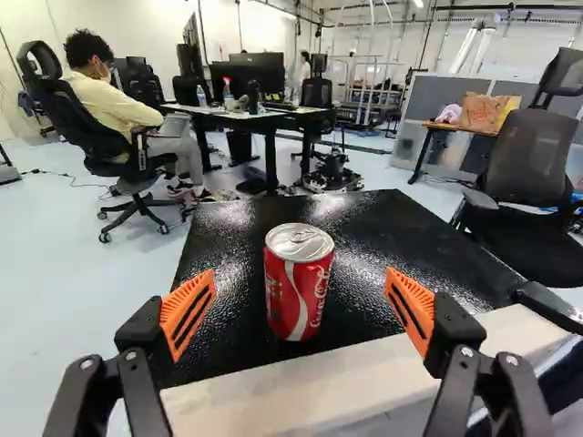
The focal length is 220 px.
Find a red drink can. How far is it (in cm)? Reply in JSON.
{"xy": [300, 283], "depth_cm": 17.0}
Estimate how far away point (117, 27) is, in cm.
396.4
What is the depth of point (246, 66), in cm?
181.5
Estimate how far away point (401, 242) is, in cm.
35.3
